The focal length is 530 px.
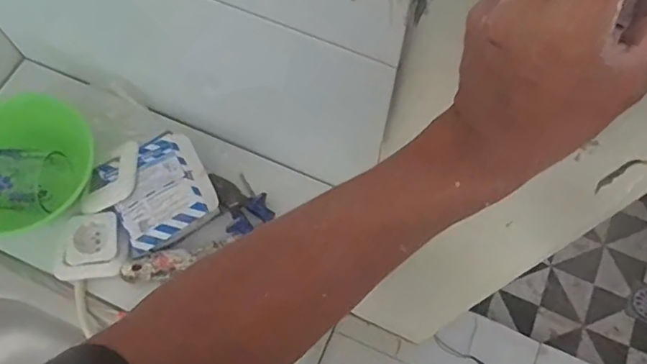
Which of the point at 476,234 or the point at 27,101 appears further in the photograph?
the point at 476,234

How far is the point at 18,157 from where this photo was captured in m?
0.598

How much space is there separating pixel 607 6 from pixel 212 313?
24.6 centimetres

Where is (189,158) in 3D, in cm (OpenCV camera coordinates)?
(-15.8, -2.8, 62.9)

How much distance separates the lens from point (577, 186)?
1312 millimetres

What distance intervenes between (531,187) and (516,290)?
0.381 m

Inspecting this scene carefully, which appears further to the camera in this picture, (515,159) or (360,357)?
(360,357)

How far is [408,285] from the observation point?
4.729 ft

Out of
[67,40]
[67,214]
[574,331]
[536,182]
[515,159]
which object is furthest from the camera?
[574,331]

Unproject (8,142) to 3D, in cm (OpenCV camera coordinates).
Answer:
(-37.0, -4.6, 62.6)

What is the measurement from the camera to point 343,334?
143.4cm

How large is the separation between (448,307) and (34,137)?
1.121 m

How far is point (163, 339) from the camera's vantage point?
0.298m

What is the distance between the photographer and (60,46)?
0.841 meters

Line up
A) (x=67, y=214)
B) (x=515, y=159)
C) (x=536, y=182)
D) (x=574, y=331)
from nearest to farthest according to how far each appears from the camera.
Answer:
(x=515, y=159), (x=67, y=214), (x=536, y=182), (x=574, y=331)

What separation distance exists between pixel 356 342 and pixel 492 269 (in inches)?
16.25

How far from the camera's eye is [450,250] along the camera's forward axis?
4.677ft

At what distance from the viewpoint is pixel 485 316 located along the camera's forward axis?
149.1 cm

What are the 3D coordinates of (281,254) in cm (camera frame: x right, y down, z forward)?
(-2.4, 4.1, 30.6)

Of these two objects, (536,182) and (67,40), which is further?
(536,182)

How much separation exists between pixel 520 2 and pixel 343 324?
126.9cm

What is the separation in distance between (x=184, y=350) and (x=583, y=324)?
151.0 centimetres

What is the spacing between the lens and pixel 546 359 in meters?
1.446
